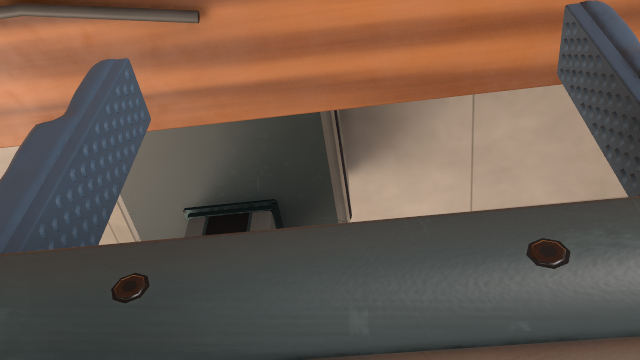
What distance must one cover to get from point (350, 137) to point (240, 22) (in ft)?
3.169

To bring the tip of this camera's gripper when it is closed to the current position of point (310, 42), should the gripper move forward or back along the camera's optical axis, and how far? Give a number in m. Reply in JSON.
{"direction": "forward", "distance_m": 0.244}

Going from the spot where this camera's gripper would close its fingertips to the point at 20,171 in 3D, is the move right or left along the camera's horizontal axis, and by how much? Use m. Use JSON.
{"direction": "left", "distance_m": 0.067}

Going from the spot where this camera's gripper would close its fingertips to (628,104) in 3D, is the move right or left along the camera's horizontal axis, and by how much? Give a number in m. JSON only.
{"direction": "right", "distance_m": 0.053}

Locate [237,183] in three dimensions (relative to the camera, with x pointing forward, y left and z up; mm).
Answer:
(1117, 152, -6)

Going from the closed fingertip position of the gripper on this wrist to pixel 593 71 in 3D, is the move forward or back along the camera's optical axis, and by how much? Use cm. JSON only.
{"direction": "back", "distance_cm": 2.7}

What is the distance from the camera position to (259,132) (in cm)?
104.5

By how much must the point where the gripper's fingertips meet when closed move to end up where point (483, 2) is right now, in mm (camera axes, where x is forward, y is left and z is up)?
(226, -98, 83)

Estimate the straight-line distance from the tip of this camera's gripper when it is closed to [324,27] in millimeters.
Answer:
247

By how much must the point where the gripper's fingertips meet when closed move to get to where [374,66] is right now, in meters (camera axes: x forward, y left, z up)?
(0.255, -0.031, 0.047)

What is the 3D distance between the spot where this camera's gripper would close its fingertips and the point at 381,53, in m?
0.257

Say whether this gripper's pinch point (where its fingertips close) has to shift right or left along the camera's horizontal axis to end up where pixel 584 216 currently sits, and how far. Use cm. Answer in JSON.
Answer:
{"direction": "right", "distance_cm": 2.6}

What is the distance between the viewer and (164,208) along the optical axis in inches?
45.58

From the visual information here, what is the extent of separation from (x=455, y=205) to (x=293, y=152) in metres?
0.566

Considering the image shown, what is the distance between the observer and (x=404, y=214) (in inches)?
59.03

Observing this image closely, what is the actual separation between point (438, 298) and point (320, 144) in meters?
0.995

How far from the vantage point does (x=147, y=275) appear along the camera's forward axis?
0.077 m

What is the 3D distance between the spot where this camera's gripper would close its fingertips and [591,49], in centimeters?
6.0

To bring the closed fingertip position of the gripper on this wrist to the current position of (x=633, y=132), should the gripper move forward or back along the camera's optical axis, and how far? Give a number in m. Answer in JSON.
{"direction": "back", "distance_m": 0.044}

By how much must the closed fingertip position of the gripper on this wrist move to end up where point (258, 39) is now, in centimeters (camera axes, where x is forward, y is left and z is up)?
(24.3, 4.7, 6.3)
